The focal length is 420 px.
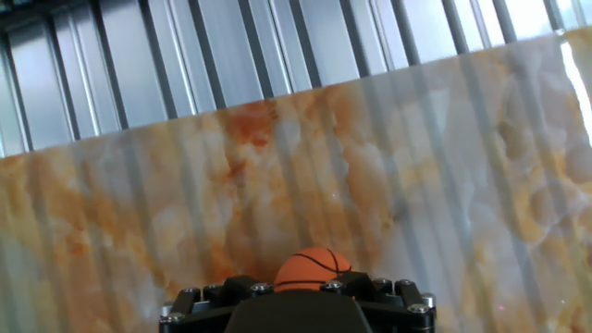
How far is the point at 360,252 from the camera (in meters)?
0.325

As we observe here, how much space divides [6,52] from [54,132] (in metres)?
0.080

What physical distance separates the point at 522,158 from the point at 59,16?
0.389 m

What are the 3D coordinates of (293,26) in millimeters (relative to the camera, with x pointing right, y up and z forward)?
(-5, 119, 340)

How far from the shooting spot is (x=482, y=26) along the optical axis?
33.7cm

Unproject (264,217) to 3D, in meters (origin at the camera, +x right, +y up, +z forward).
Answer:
(-0.028, -0.036, 0.328)

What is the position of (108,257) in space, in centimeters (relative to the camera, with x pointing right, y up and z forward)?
(-15.0, -6.7, 32.9)

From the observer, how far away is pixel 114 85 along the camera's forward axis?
13.34 inches

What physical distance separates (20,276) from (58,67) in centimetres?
16.9

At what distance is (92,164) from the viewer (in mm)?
334

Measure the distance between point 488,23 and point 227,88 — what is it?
21.6 centimetres

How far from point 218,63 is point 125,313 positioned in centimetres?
21.0

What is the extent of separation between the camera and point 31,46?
0.342m

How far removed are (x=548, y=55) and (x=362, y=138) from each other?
0.162 m

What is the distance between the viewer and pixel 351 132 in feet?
1.087

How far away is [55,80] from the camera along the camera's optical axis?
34.0 cm

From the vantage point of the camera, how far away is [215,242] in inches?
12.92

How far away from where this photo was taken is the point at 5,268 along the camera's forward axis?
330 millimetres
